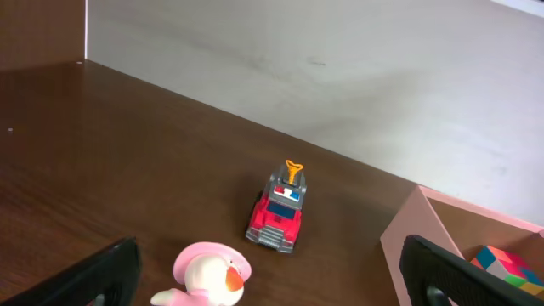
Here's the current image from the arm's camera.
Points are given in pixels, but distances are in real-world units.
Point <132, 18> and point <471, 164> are 802 mm apart.
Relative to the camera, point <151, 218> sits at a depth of 314 mm.
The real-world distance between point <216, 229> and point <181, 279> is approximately 100 mm.
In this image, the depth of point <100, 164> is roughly 363 mm.
